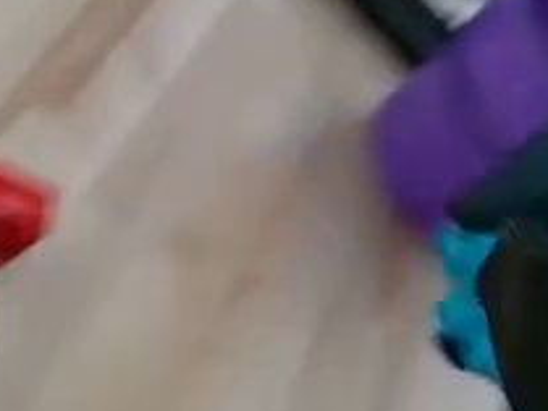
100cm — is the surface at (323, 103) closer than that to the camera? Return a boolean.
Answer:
True
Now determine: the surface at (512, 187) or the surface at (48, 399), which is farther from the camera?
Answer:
surface at (48, 399)
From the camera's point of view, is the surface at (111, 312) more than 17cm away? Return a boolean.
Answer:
True
